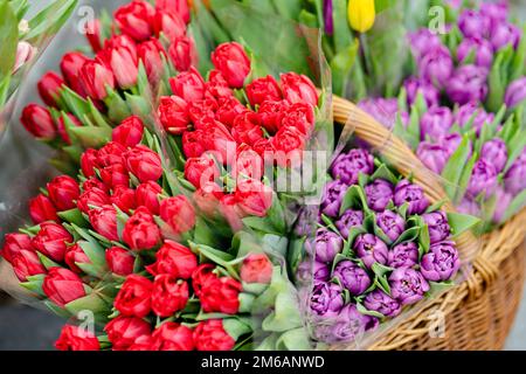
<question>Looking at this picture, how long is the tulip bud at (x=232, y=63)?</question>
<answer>close to 6cm</answer>
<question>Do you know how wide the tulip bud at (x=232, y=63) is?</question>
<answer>Maybe 4cm.</answer>
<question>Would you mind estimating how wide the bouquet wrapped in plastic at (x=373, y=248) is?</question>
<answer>Somewhere near 20cm.</answer>
